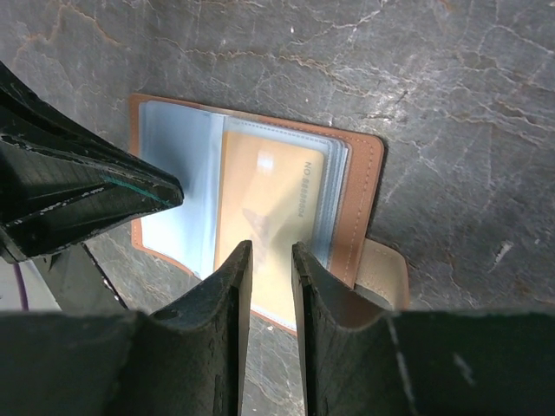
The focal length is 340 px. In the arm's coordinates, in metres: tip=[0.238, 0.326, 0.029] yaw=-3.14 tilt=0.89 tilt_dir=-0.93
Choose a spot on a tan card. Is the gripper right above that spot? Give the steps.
Tan card: pixel (270, 178)
Where the gripper would land: (288, 241)
Offset right in the image ≈ -0.008 m
Offset up in the image ≈ 0.030 m
Image right, in the arm's axes = (cos(yaw), sin(yaw)) = (cos(-3.14), sin(-3.14)) = (-1.000, -0.002)
Image up, in the arm's axes = (-sin(yaw), cos(yaw)) = (0.002, -1.000)
Move = offset right * image right + offset up * image up = -0.008 * (-1.000, -0.002) + 0.030 * (0.002, -1.000) = (0.008, -0.030) m
Goal = tip + move = (0.238, 0.326) + (0.008, -0.030) = (0.246, 0.296) m
Length of the move = sqrt(0.008^2 + (-0.030)^2) = 0.031 m
Lined up (within 0.02 m)? 0.031 >= 0.02, so no
